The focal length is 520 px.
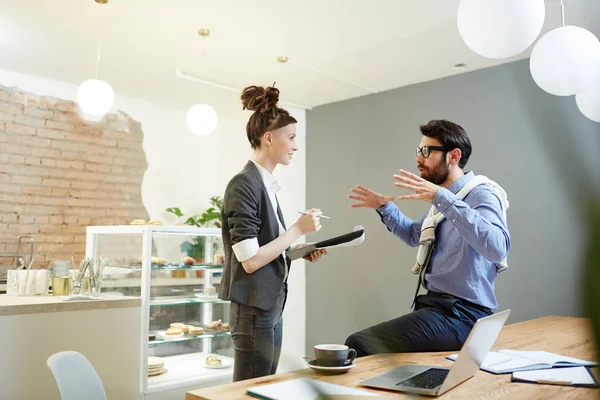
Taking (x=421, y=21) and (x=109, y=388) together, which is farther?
(x=421, y=21)

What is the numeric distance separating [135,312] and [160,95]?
9.30 ft

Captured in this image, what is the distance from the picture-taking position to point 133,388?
2830mm

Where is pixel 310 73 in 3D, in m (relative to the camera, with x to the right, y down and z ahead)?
(0.09, -1.09, 4.46)

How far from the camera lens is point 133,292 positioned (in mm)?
3064

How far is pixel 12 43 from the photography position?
3840mm

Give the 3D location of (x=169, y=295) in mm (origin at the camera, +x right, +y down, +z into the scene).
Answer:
(-804, 588, 3195)

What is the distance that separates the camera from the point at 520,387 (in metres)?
1.09

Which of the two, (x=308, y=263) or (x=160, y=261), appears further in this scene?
(x=308, y=263)

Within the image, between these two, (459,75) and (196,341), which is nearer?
(196,341)

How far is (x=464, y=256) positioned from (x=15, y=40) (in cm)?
358

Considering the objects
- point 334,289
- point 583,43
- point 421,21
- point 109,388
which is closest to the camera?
point 583,43

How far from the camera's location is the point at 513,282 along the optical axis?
12.8 feet

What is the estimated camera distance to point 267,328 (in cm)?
178

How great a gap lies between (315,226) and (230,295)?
1.30ft

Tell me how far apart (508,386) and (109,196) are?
4480 mm

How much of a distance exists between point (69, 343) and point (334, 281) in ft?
9.71

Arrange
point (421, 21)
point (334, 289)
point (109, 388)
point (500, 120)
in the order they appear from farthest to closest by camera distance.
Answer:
point (334, 289)
point (500, 120)
point (421, 21)
point (109, 388)

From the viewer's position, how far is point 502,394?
1.01 meters

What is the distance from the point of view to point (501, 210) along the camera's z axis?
183 centimetres

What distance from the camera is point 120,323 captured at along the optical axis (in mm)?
2809

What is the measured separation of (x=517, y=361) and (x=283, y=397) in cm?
72

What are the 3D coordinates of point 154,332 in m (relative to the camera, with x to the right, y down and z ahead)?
(-0.86, 0.78, 3.06)
